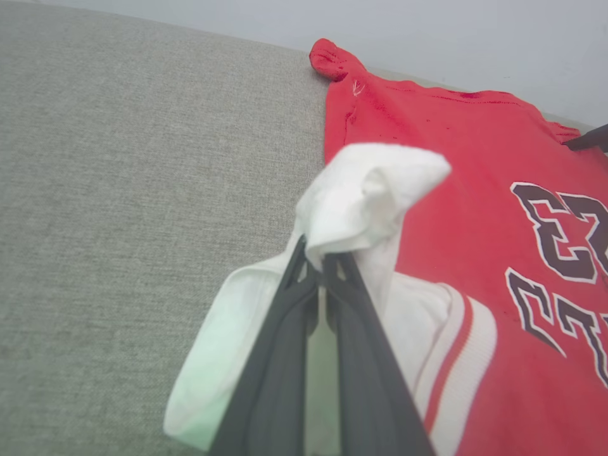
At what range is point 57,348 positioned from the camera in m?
0.117

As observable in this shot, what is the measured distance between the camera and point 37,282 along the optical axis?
5.09 inches

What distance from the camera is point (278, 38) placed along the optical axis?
0.471 metres

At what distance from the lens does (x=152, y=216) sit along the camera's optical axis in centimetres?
15.5

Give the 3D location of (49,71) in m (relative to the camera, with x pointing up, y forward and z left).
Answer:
(0.107, 0.216, 0.173)

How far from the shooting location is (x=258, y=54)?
0.948 ft

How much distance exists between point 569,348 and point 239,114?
0.241 m

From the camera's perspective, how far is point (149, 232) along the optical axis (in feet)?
0.491

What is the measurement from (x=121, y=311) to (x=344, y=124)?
17.3 centimetres

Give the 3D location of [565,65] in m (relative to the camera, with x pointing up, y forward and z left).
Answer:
(0.284, 0.476, -0.454)

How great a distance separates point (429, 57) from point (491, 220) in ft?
1.354

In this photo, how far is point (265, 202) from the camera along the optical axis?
6.71 inches

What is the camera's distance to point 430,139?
23.4cm

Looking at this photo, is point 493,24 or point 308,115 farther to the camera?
point 493,24

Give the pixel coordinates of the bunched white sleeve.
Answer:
(367, 184)

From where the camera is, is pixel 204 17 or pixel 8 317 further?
pixel 204 17

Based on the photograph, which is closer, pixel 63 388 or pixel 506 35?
pixel 63 388

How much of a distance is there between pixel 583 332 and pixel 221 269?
0.192m
